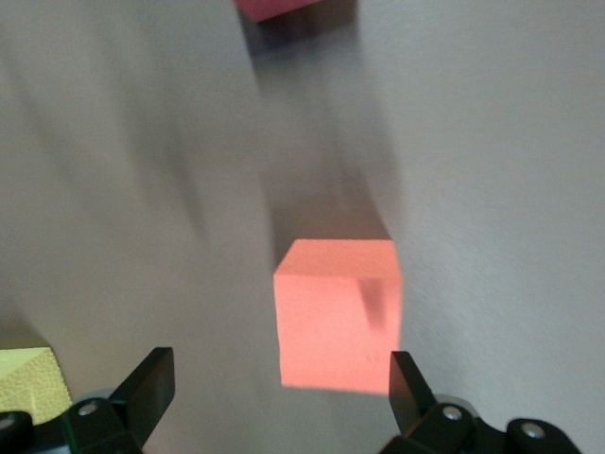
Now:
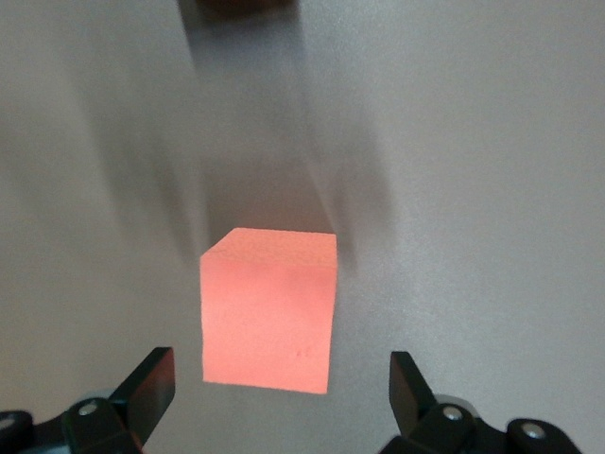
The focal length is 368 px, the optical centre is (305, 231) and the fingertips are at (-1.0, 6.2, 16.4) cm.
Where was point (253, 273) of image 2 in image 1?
[323, 286]
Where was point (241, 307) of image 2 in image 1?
[314, 318]
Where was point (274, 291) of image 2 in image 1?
[344, 302]
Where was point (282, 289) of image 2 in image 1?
[351, 300]
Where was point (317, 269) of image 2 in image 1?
[380, 278]
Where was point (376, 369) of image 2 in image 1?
[436, 368]
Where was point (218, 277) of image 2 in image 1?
[291, 291]
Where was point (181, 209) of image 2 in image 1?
[248, 222]
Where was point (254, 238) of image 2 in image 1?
[318, 251]
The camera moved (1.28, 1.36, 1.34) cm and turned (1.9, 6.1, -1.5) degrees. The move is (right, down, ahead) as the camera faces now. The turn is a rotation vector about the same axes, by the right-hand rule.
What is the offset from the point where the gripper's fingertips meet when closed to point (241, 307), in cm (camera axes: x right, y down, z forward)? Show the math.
Same point in image 1: (314, 318)
Lens distortion: small
Corrected for the turn = (314, 318) rotated by (-1.9, -6.1, 1.5) degrees = (272, 331)
Disparity in x = 272 - 241 = 31 px
Pixels from centre = 272 - 305 = -33 px
Depth = (focal length · move right - pixels from centre · move ahead) / disparity = (368 · 1.28 - (-33) · 1.34) / 31 = (471.04 - (-44.22)) / 31 = 515.26 / 31 = 16.6 cm
Right of the camera = (x - centre x) · depth / focal length = (241 - 305) · 16.6 / 368 = -2.9 cm
Down from the camera = (y - centre y) · depth / focal length = (307 - 231) · 16.6 / 368 = 3.4 cm
Offset = (right, down, depth) - fingertips = (-2.9, 3.4, 16.6) - (-1.0, 6.2, 16.4) = (-1.9, -2.8, 0.2) cm
Between the fingers? no
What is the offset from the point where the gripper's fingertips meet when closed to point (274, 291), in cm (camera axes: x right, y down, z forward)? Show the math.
Same point in image 1: (344, 302)
Lens distortion: small
Corrected for the turn = (344, 302) rotated by (-1.9, -6.1, 1.5) degrees = (303, 315)
Disparity in x = 303 - 274 = 29 px
Pixels from centre = 303 - 305 = -2 px
Depth = (focal length · move right - pixels from centre · move ahead) / disparity = (368 · 1.28 - (-2) · 1.34) / 29 = (471.04 - (-2.68)) / 29 = 473.72 / 29 = 16.3 cm
Right of the camera = (x - centre x) · depth / focal length = (274 - 305) · 16.3 / 368 = -1.4 cm
Down from the camera = (y - centre y) · depth / focal length = (291 - 231) · 16.3 / 368 = 2.7 cm
Offset = (right, down, depth) - fingertips = (-1.4, 2.7, 16.3) - (-1.0, 6.2, 16.4) = (-0.4, -3.5, -0.1) cm
Between the fingers? no
